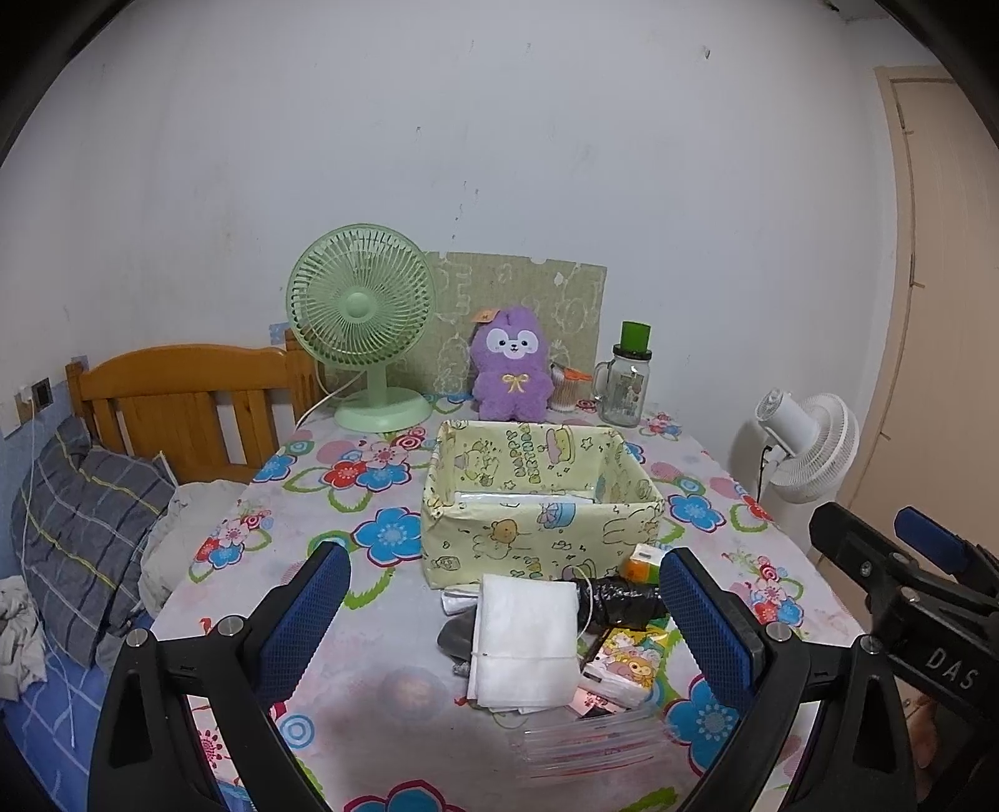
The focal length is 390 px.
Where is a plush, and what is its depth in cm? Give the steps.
Position in the image: (515, 387)
Opposite edges: (475, 366), (548, 363)
Size in the image = √((548 − 475)² + (366 − 363)²) = 73 px
True size ≈ 12.9 cm
Distance = focal length × true size / size in the image = 390 × 12.9 / 73 = 68.9 cm
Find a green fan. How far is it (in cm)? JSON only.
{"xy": [359, 286], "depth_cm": 46.6}
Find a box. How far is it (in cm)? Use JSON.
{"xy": [560, 480], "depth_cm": 44.4}
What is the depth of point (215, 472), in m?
0.772
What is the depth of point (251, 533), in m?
0.353
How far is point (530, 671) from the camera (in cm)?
20.7
